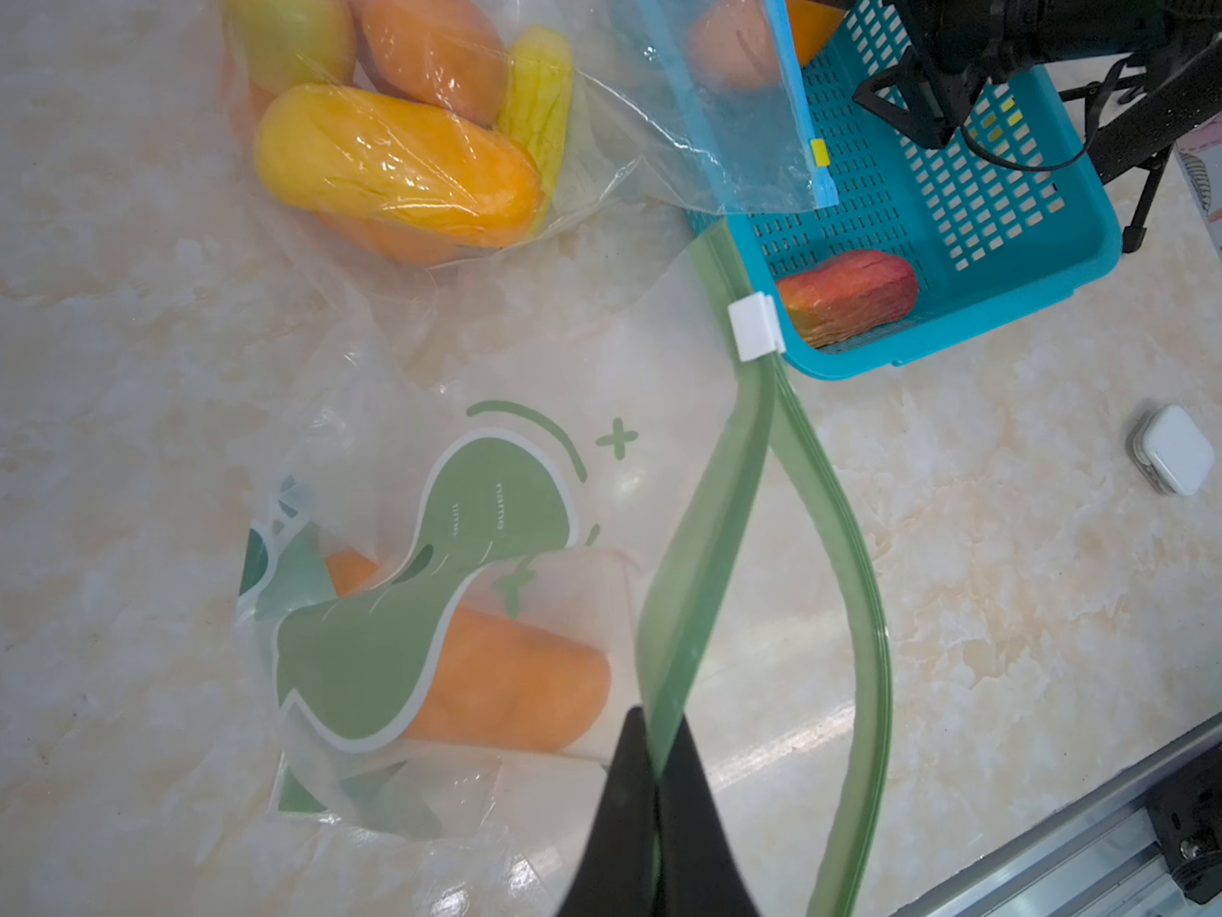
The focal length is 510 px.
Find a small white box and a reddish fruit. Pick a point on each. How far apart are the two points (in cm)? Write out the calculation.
Small white box: at (1177, 448), depth ~ 42.8 cm
Reddish fruit: at (847, 293), depth ~ 33.5 cm
Offset across the image ~ 32.4 cm
Depth offset = 42.8 - 33.5 = 9.3 cm
Straight-line distance = sqrt(offset across the image**2 + depth offset**2) = sqrt(32.4**2 + 9.3**2) = 33.7 cm
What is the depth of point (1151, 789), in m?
0.380
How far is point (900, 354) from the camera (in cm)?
27.8
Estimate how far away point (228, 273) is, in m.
0.300
